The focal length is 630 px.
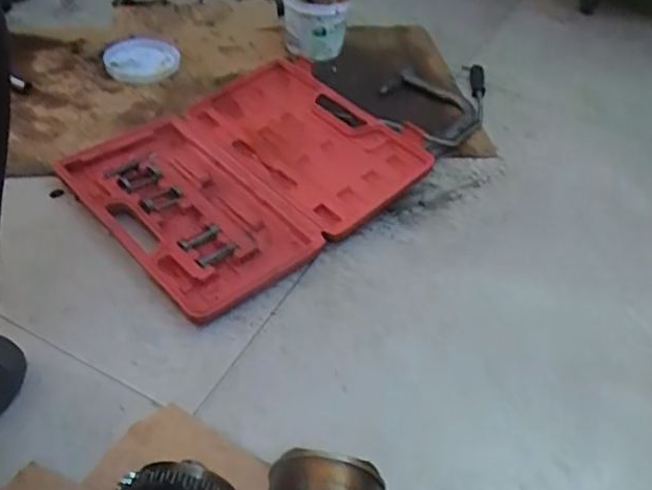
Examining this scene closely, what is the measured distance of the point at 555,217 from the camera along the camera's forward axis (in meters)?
0.900

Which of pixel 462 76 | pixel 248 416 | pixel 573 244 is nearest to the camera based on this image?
pixel 248 416

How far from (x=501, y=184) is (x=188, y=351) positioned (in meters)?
0.520

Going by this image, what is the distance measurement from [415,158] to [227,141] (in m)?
0.259

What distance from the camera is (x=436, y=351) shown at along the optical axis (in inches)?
27.28

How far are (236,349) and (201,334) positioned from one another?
0.043m

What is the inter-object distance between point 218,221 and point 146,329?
160 mm

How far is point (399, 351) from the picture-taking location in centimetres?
68.8

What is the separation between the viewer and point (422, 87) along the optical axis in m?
1.019

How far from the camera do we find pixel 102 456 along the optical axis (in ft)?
1.913

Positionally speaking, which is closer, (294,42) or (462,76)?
(294,42)

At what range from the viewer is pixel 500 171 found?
0.944 metres

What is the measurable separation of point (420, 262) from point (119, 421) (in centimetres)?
40.3

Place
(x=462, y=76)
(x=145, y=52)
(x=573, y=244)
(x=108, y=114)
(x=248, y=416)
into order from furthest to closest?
(x=462, y=76) → (x=145, y=52) → (x=108, y=114) → (x=573, y=244) → (x=248, y=416)

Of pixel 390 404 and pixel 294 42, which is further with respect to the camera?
pixel 294 42

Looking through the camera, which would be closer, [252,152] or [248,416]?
[248,416]

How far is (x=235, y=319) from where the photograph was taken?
27.63 inches

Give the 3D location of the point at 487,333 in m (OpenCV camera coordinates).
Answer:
(0.182, 0.100, 0.713)

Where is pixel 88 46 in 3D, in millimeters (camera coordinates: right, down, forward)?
(-387, -323, 1033)

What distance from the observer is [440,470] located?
1.970ft

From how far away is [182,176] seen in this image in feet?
2.699

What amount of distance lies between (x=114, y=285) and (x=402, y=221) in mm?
372

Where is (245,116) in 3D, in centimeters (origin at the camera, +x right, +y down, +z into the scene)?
(-12.0, -19.2, 94.4)
